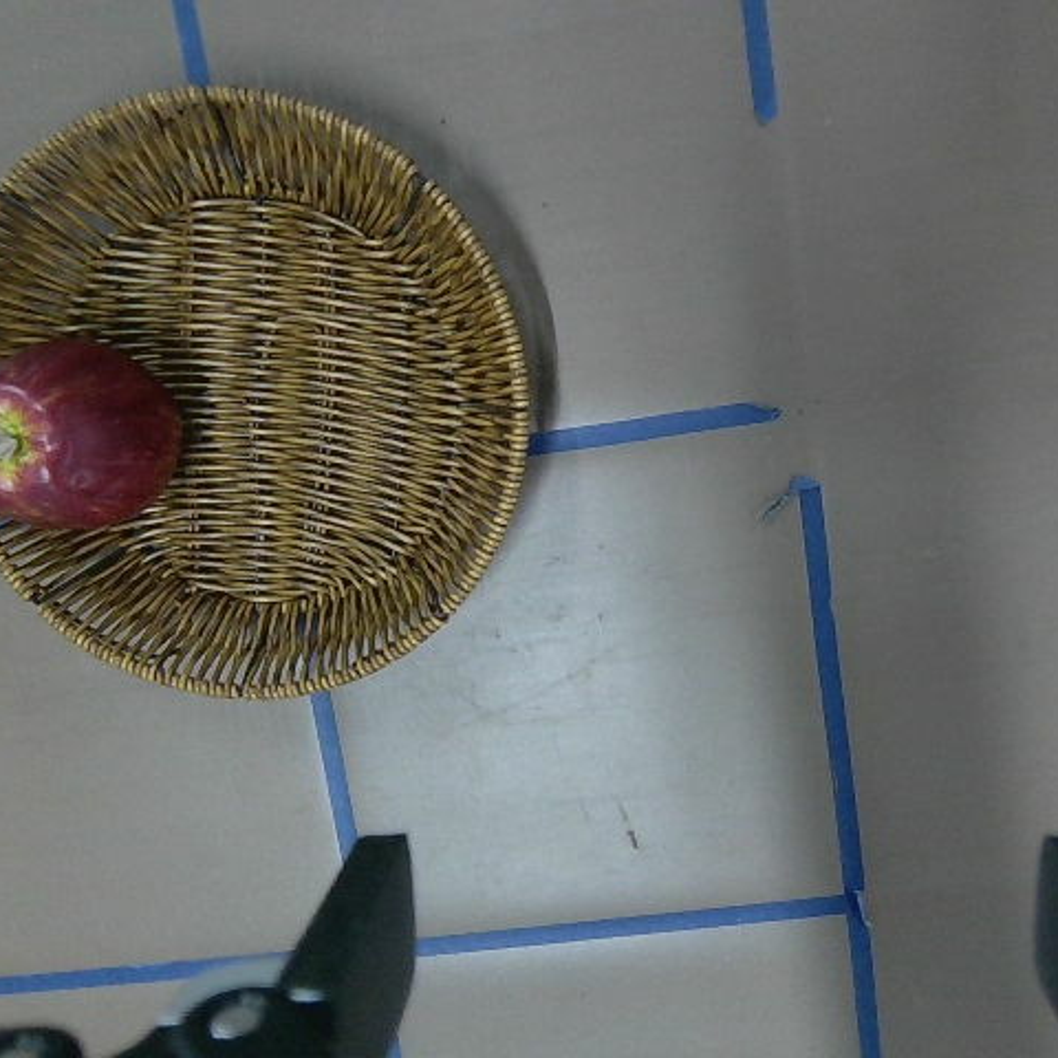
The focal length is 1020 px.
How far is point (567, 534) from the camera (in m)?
0.46
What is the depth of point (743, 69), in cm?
42.8
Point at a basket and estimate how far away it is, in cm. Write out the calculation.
Position in the image: (232, 236)
Endpoints: (160, 94), (309, 690)
Size in the image = sqrt((309 - 160)^2 + (690 - 94)^2) = 614 px
Real size: about 25.0 cm
Depth = focal length * real size / size in the image = 1020 * 25.0 / 614 = 41.5 cm
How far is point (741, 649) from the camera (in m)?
0.47
